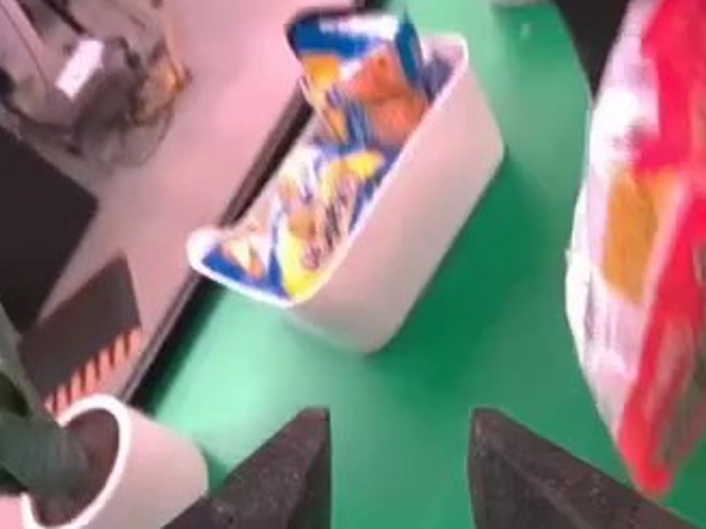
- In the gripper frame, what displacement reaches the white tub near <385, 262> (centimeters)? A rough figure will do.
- 2 centimetres right; 6 centimetres down; 30 centimetres forward
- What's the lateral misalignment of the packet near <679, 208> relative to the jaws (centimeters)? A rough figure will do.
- 6 centimetres right
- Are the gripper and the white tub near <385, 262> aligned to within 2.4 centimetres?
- Nope
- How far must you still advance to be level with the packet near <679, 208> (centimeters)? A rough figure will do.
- 5 centimetres
